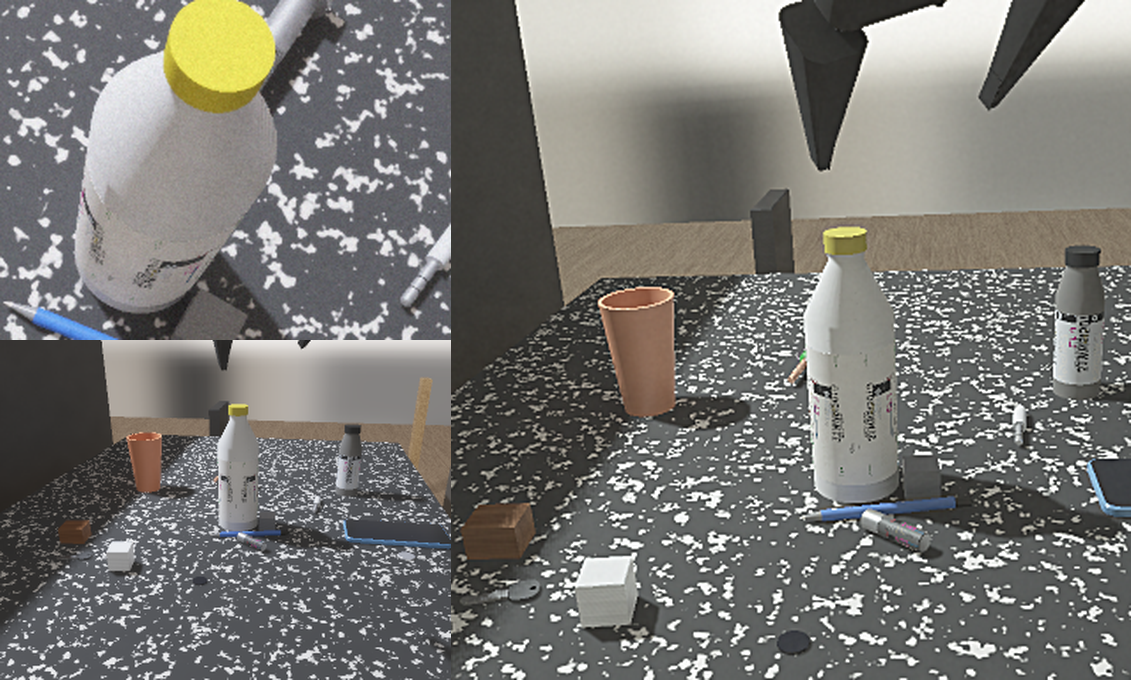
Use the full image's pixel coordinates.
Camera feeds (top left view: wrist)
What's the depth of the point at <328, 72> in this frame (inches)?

18 in.

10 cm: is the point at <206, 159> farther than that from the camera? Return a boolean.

True

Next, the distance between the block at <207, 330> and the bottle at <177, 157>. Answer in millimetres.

144 mm.

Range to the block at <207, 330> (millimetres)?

367 mm.

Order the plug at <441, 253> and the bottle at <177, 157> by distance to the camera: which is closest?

The bottle.

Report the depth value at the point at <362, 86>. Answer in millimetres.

469 mm.

